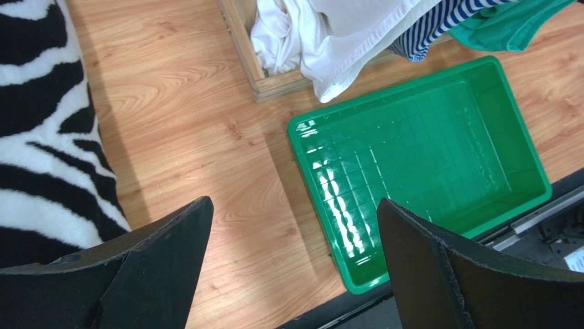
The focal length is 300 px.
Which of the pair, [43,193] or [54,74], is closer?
[43,193]

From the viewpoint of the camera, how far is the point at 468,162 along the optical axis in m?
0.51

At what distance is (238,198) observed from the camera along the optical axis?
1.407ft

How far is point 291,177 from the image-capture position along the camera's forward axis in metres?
0.45

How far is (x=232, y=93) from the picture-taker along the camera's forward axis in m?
0.44

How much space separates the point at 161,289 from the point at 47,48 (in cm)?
34.2

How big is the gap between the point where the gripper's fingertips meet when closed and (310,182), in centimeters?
24.2

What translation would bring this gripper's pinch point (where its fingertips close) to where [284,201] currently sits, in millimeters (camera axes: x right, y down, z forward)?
(-17, 32, 292)

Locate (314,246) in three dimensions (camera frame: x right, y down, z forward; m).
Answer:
(0.028, 0.119, 0.443)

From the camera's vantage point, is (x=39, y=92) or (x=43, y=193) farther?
(x=39, y=92)

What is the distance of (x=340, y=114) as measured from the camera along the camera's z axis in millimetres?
430

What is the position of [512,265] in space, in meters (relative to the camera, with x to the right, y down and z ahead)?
(0.050, 0.023, 0.068)

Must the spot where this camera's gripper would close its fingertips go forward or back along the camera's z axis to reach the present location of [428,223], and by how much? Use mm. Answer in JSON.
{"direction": "back", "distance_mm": 42}

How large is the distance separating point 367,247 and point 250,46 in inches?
13.39

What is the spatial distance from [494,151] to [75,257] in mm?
604

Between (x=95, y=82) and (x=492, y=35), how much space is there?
565mm

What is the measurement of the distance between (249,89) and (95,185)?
0.24 metres

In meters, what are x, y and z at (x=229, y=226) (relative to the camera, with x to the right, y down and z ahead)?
(-0.095, 0.084, 0.422)

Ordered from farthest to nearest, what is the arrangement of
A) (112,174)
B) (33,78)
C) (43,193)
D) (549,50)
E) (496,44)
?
(549,50)
(496,44)
(112,174)
(33,78)
(43,193)

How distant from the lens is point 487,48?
0.44 metres

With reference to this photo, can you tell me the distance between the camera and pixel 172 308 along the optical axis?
10.2cm

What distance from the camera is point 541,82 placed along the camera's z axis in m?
0.57

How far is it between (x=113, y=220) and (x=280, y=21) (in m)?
0.31

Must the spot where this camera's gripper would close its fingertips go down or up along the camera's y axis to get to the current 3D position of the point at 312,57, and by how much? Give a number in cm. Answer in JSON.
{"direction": "up", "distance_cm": 14.9}

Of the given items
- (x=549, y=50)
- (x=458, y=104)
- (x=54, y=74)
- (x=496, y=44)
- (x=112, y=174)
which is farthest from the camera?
(x=549, y=50)

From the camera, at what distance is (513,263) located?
7.1 cm

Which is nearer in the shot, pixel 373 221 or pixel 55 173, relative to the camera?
pixel 55 173
